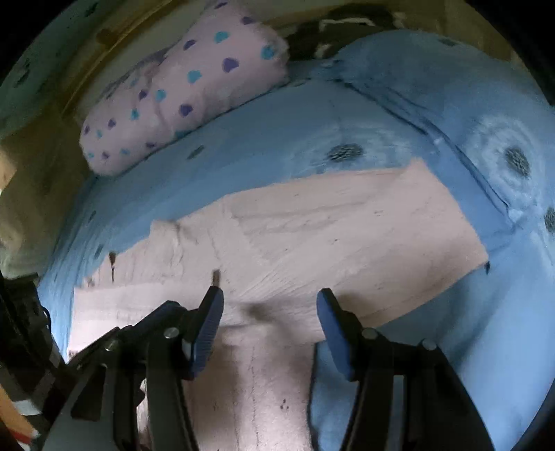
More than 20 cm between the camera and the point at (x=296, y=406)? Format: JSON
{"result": false}

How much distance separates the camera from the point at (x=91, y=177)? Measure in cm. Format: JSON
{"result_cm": 103.3}

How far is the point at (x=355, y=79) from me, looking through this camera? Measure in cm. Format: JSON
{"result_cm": 34.7}

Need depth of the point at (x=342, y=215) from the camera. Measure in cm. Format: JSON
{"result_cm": 19.4}

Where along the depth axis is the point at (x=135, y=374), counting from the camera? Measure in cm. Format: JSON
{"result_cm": 5.8}

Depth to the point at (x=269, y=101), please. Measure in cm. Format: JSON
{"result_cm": 47.6}

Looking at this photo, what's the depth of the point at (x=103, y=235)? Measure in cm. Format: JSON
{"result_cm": 46.8}

